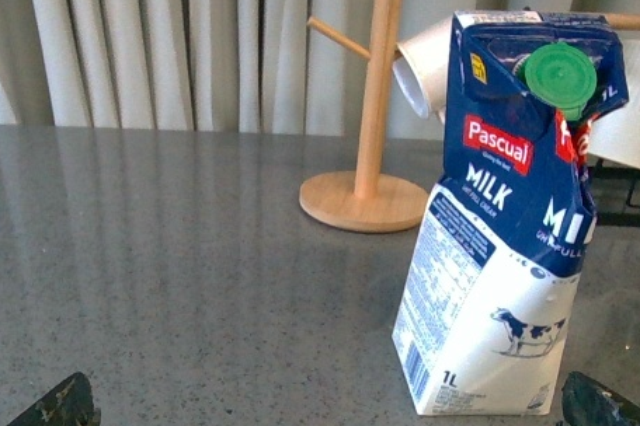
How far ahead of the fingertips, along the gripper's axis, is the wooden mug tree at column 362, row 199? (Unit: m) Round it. 0.42
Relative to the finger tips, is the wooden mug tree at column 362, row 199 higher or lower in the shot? higher
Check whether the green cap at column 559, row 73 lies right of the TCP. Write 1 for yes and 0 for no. 1
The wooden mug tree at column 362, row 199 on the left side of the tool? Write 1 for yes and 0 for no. 0
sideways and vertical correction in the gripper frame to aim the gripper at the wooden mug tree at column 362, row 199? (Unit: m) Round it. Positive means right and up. [0.08, -0.14]
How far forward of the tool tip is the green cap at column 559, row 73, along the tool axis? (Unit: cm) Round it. 15
